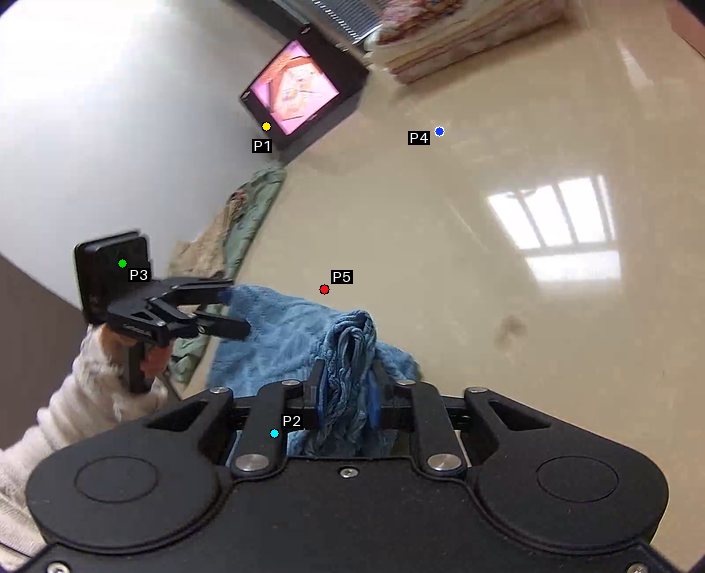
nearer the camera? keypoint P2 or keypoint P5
Keypoint P2

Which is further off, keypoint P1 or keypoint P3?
Keypoint P1

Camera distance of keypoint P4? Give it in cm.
Around 28.3cm

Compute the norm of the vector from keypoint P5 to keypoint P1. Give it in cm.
Around 61.4cm

